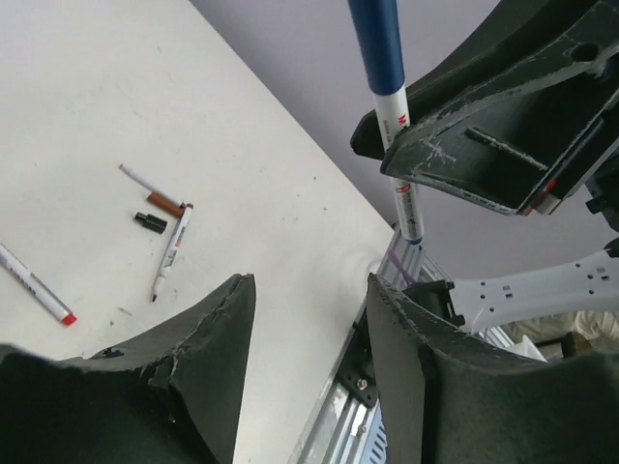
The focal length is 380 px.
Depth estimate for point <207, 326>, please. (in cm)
The camera is 9.0 cm from point <207, 326>.
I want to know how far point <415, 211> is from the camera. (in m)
Roughly 0.168 m from the viewpoint.
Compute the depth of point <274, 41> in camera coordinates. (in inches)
It's roughly 28.0 in from the lens.
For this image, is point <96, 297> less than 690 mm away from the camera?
yep
